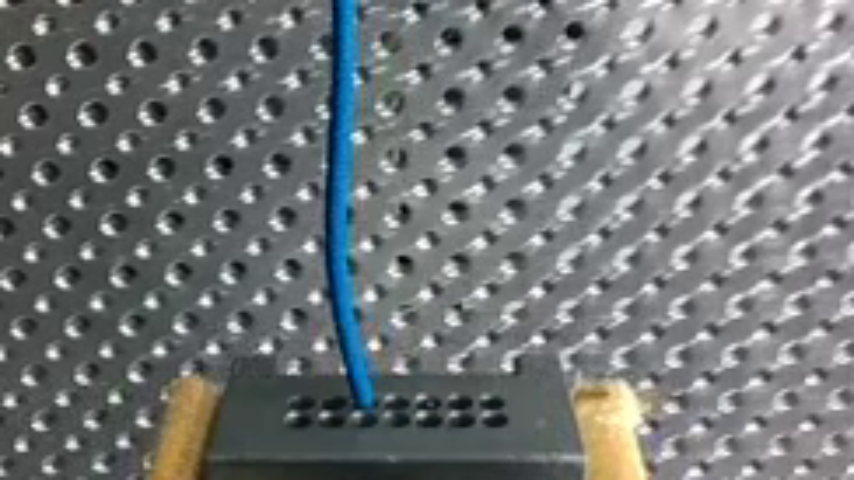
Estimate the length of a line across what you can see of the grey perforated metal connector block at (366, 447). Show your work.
Actual size ≈ 3.9 cm
Edges: (211, 450), (578, 445)
Size in the image = √((578 − 211)² + (450 − 445)²) = 367 px
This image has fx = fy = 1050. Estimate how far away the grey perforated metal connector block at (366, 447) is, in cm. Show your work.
Depth = focal length × actual size ÷ size in the image = 1050 × 3.9 ÷ 367 = 11.2 cm
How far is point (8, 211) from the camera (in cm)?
36.8
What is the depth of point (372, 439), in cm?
11.2
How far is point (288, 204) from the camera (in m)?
0.365
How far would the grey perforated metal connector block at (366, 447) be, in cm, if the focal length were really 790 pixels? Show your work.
Depth = focal length × actual size ÷ size in the image = 790 × 3.9 ÷ 367 = 8.4 cm
